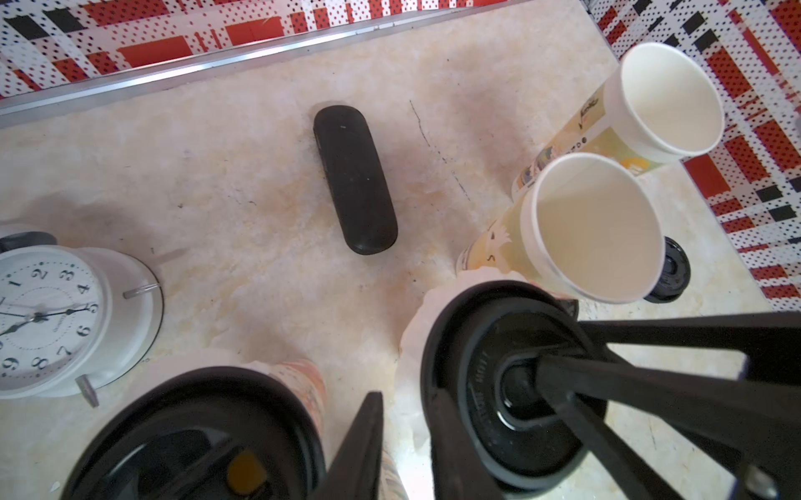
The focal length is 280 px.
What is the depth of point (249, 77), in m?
0.334
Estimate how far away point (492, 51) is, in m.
0.412
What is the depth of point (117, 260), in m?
0.246
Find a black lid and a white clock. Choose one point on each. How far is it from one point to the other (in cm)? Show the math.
Black lid: pixel (674, 280), depth ≈ 35.5 cm
White clock: pixel (76, 334), depth ≈ 21.4 cm
Gap across the image ≈ 59.1 cm
Depth gap = 35.5 - 21.4 = 14.1 cm
Total distance = √(gap across the image² + depth gap²) = √(59.1² + 14.1²) = 60.8 cm
